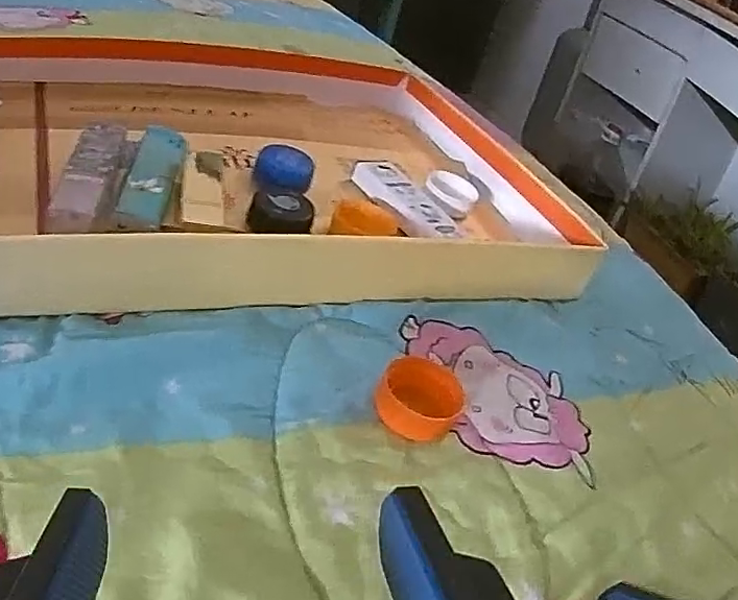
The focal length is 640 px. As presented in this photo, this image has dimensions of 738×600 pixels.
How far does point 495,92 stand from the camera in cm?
249.9

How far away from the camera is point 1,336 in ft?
0.60

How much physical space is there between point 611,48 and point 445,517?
155.7 centimetres

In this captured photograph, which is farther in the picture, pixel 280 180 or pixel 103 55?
pixel 103 55

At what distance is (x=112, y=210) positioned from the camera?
0.24m

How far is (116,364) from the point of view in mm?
193

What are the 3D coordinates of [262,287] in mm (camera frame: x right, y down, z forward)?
(-39, -5, 233)

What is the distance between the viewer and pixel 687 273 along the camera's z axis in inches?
51.11

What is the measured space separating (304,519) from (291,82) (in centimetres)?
33.1

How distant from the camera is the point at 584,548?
0.644 feet

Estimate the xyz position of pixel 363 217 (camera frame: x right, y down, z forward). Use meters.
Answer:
(-0.002, -0.038, 0.300)

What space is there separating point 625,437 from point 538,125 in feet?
6.08

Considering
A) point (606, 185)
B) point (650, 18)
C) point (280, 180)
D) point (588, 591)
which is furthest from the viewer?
point (606, 185)

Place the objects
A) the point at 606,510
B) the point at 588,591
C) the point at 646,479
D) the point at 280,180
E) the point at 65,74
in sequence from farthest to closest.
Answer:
the point at 65,74, the point at 280,180, the point at 646,479, the point at 606,510, the point at 588,591

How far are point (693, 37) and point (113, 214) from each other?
1.40m

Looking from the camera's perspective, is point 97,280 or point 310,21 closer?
point 97,280

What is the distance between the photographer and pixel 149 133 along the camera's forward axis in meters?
0.29

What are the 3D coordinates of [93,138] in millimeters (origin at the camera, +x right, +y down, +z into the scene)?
(-119, -74, 259)

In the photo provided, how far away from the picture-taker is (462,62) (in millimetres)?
2383

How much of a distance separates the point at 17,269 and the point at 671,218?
4.910ft

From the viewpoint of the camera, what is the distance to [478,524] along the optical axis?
19.2 centimetres

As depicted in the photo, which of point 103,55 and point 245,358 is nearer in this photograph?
point 245,358

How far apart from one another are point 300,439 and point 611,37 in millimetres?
1563
